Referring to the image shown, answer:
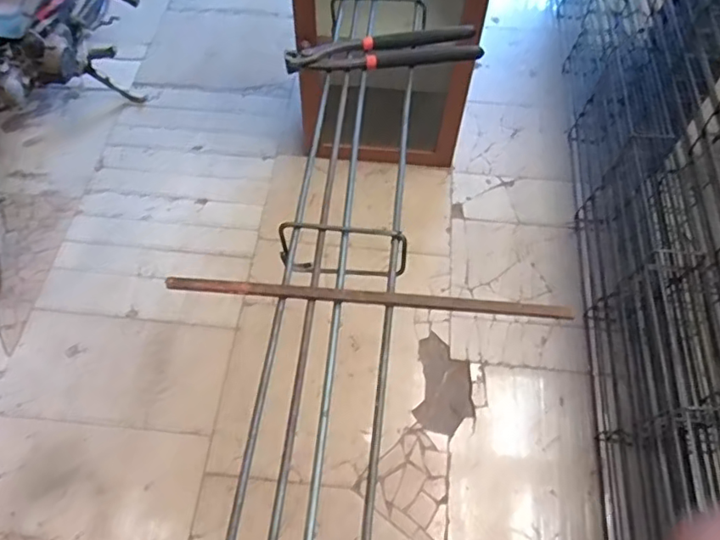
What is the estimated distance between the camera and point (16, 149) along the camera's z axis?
81.34 inches

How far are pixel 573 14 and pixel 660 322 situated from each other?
4.798 feet

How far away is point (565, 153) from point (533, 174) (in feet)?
0.494

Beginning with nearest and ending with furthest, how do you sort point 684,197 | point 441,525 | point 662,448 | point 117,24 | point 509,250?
point 662,448, point 441,525, point 684,197, point 509,250, point 117,24

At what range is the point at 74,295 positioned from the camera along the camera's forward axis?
1.669 m

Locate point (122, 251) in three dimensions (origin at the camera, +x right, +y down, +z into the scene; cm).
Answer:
(-75.5, -5.8, 177.6)

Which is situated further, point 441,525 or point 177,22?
point 177,22

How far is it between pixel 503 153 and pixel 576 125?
278mm

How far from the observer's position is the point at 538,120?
6.871 ft

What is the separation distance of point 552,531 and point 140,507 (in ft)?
3.328

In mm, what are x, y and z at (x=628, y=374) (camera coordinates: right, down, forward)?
(697, 270, 1447)

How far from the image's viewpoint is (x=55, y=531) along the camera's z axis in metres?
1.354

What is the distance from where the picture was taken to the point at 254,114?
212.2 cm

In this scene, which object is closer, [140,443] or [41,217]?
[140,443]

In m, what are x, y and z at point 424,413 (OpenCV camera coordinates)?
(0.173, 0.384, 1.489)

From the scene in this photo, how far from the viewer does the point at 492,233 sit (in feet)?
5.989

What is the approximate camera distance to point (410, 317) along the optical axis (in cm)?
161.8

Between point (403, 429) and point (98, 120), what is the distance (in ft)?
5.280

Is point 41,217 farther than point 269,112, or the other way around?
point 269,112

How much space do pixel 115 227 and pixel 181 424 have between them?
2.448ft

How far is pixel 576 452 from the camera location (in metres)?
1.461

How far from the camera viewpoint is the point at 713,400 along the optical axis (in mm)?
1171

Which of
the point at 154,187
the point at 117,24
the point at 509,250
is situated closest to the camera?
the point at 509,250
